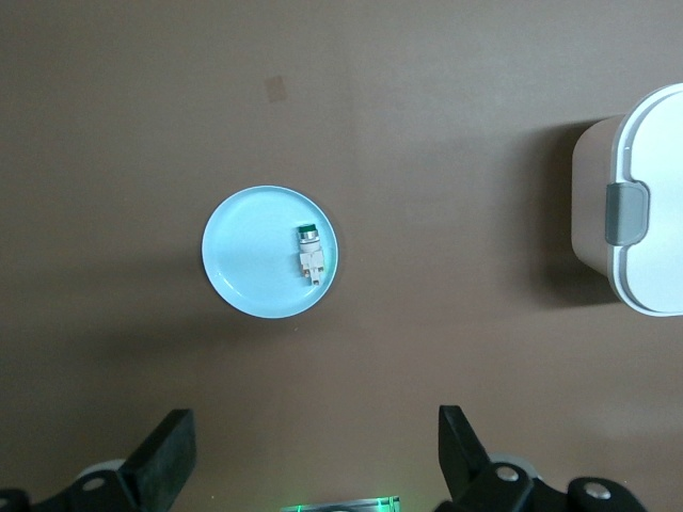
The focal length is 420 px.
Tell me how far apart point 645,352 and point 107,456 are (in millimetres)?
846

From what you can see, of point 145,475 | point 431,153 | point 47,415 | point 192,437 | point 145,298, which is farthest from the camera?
point 47,415

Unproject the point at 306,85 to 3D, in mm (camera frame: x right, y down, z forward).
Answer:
(-49, -224, 528)

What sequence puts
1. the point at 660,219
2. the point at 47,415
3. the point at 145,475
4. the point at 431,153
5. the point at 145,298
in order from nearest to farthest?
the point at 145,475
the point at 660,219
the point at 431,153
the point at 145,298
the point at 47,415

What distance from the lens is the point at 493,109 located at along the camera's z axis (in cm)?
53.5

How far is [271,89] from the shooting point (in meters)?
0.529

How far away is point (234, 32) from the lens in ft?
1.685

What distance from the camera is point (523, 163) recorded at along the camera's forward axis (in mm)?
551

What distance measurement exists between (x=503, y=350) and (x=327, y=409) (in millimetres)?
280

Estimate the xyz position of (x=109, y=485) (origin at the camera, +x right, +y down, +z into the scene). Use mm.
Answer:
(-59, 56, 102)

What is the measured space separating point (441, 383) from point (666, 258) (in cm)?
33.3

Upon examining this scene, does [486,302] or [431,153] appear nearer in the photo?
[431,153]

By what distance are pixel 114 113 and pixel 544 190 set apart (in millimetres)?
581

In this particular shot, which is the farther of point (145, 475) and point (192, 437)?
point (192, 437)

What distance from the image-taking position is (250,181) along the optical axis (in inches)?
21.88

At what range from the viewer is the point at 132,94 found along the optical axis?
530 mm

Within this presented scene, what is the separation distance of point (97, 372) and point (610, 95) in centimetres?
81.9

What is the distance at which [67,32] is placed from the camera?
51.3 centimetres

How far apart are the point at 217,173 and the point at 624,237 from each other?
1.594 feet

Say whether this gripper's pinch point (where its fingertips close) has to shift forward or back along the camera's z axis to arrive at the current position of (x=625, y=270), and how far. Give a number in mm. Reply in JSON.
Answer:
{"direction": "forward", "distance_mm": 264}

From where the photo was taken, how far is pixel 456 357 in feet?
2.018

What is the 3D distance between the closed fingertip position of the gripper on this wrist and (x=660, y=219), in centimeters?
42.7

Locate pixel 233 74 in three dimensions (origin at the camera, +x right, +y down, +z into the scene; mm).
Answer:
(-143, -238, 525)

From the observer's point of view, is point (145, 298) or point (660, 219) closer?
point (660, 219)

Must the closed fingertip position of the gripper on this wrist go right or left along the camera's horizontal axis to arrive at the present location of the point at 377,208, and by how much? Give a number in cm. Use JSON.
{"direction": "right", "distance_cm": 5.4}

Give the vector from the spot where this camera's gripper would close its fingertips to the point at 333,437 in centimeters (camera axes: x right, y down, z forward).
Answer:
(-0.8, 21.6, 48.1)

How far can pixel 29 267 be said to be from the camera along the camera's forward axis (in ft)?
1.905
